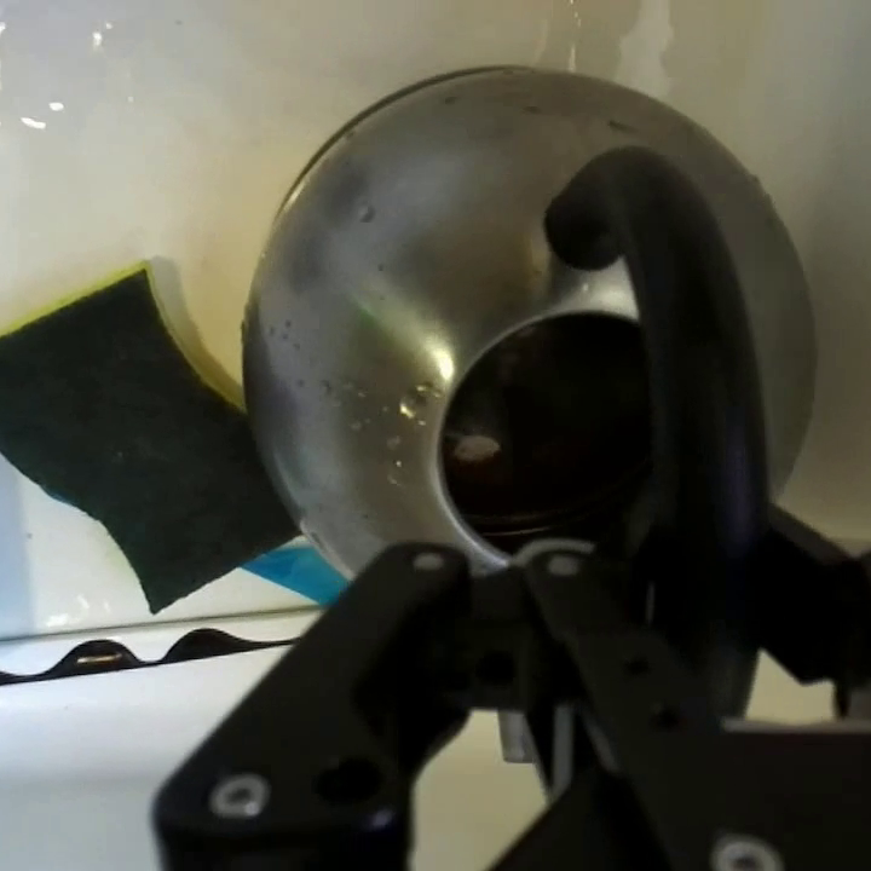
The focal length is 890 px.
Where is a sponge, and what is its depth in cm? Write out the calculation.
Position in the image: (102, 415)
Endpoints: (43, 316), (217, 578)
Size in the image = √((217 − 43)² + (578 − 316)²) = 315 px
Real size ≈ 11.3 cm
Depth = focal length × real size ÷ size in the image = 890 × 11.3 ÷ 315 = 31.9 cm
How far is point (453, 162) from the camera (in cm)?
24.0
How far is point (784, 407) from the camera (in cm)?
26.7
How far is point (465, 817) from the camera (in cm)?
10.6
